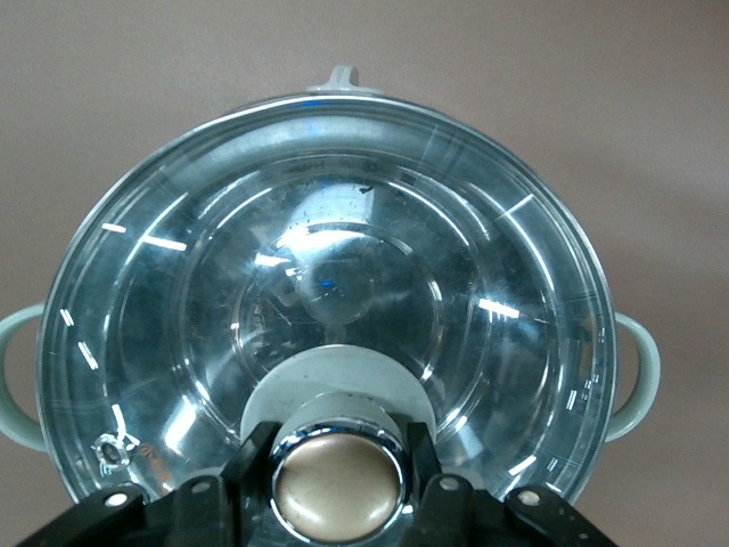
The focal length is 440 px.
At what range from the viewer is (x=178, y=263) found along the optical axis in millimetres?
205

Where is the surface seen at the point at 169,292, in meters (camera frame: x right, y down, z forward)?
(-0.095, 0.007, 0.211)

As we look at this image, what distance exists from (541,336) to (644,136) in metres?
0.195

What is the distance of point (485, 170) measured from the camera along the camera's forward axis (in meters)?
0.193

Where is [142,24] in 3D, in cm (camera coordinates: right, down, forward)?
(-14.1, -15.9, 27.4)

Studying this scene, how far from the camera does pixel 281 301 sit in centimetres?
22.5

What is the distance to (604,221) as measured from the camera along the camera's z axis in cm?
32.0

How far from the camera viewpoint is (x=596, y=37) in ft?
0.966

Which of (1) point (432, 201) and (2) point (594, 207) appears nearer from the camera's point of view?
(1) point (432, 201)

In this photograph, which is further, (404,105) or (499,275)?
(499,275)

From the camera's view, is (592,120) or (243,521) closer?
(243,521)

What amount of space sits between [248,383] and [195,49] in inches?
8.35

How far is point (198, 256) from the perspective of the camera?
209mm

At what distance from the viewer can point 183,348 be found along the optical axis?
0.736 feet

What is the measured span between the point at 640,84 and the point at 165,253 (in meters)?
0.323

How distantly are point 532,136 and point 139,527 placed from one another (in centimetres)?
30.6

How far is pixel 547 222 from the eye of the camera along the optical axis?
7.76 inches

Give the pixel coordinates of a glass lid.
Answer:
(332, 285)
